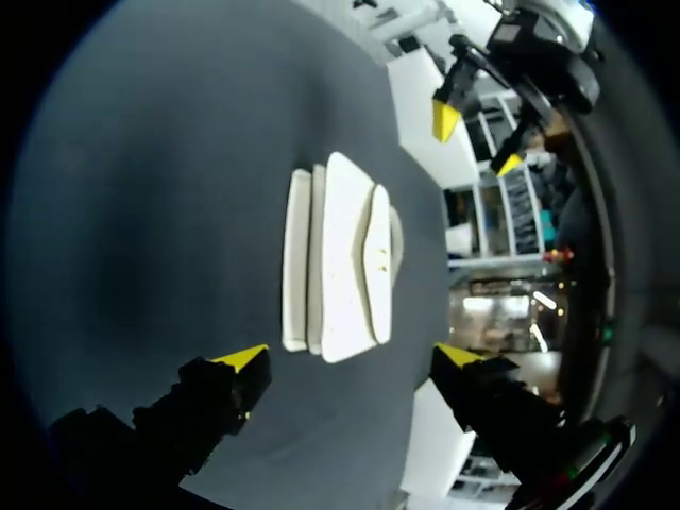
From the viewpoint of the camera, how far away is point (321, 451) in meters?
0.231

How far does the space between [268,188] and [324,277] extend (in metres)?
0.113

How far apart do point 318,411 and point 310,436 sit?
0.038m

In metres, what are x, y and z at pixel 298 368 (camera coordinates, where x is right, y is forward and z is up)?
(-0.059, 0.226, -0.114)

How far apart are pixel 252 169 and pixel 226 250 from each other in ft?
0.285

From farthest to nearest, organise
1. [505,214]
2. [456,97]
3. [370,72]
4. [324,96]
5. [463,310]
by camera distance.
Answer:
[463,310] > [505,214] > [370,72] > [324,96] > [456,97]

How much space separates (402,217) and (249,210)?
326 millimetres

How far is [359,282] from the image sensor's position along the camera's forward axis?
0.227 m

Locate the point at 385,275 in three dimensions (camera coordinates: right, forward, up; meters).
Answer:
(0.041, 0.270, -0.013)

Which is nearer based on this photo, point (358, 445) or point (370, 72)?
point (358, 445)

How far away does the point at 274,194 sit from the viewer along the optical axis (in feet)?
0.726

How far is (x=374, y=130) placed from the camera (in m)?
0.396

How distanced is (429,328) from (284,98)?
57.0 cm

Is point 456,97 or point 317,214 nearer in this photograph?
point 456,97

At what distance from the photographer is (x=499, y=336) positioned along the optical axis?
10.197 ft

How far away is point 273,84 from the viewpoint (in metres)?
0.213

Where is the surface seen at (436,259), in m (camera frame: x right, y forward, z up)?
(0.238, 0.603, 0.014)

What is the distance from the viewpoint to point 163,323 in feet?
0.415

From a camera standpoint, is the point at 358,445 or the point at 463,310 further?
the point at 463,310

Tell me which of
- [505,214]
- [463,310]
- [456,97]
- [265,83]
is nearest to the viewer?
[456,97]

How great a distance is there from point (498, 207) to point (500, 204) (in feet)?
0.183

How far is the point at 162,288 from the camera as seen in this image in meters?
0.130

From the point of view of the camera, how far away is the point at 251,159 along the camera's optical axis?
0.651ft
